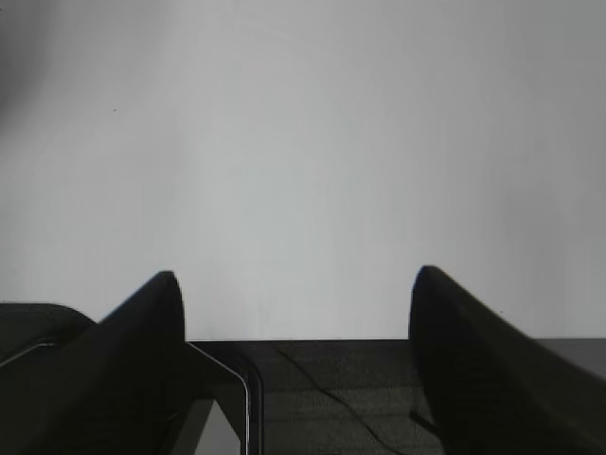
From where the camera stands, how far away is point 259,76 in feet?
1.04

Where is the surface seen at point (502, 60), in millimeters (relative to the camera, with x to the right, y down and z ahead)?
(136, -104, 324)

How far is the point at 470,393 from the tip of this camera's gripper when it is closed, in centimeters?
4.7

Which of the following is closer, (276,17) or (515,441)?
(515,441)

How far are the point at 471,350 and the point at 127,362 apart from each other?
63 mm

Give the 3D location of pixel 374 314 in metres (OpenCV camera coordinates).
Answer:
(0.045, 0.068, 0.303)

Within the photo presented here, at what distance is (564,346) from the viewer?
0.30 meters

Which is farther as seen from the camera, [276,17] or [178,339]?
[276,17]

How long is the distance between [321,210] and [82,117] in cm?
17.1

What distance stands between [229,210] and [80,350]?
0.23 metres

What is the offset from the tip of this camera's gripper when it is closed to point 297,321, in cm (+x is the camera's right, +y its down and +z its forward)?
(-0.4, 4.7, 18.0)

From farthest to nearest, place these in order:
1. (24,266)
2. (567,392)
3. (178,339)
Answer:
(24,266)
(178,339)
(567,392)

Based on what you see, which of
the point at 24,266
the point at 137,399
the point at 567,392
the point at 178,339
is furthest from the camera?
the point at 24,266

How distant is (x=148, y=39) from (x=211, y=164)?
0.10m

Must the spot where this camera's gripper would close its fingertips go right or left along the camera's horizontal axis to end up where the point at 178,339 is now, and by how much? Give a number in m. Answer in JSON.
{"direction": "left", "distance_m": 0.030}

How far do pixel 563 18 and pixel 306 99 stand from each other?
19.0 centimetres

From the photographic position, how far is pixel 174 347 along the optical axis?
0.11m

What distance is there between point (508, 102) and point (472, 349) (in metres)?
0.28

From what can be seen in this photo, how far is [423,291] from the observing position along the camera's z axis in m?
0.11

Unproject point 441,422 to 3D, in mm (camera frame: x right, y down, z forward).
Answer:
(31, 48, 106)

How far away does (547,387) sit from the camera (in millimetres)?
70

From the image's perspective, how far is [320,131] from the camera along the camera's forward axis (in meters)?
0.32

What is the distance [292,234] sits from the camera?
1.009ft

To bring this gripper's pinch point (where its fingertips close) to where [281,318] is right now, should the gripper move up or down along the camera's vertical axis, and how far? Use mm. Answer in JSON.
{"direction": "down", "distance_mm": 44}

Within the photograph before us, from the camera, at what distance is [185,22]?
32.0 centimetres

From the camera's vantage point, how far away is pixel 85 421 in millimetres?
68

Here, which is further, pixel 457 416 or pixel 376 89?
pixel 376 89
